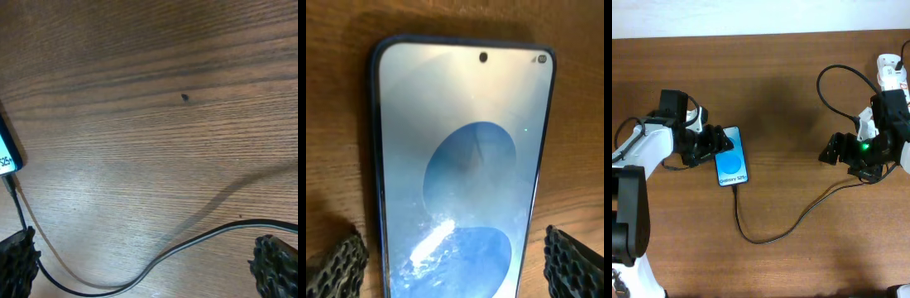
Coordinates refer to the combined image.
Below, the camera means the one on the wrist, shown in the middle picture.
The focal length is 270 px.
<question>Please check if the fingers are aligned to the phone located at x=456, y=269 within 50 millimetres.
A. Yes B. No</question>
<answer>A</answer>
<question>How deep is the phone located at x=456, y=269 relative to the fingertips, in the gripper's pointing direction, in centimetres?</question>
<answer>1.2 centimetres</answer>
